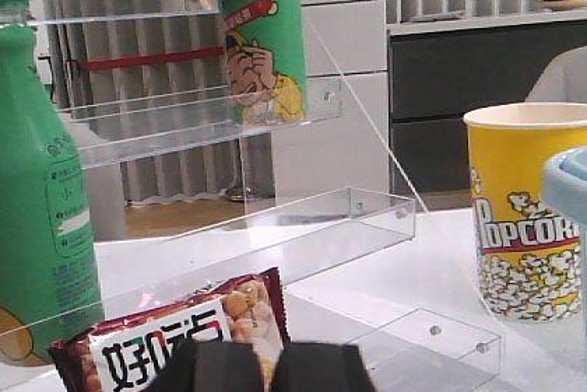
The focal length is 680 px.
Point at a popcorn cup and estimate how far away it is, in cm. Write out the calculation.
Pixel: (527, 244)
Endpoints: (540, 102), (540, 319)
Size in the image = 319 - 102 = 217 px
Actual size ≈ 19.7 cm
Distance = focal length × actual size / size in the image = 680 × 19.7 / 217 = 61.7 cm
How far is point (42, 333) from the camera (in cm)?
37.1
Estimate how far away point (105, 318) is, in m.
0.385
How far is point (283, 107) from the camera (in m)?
0.545
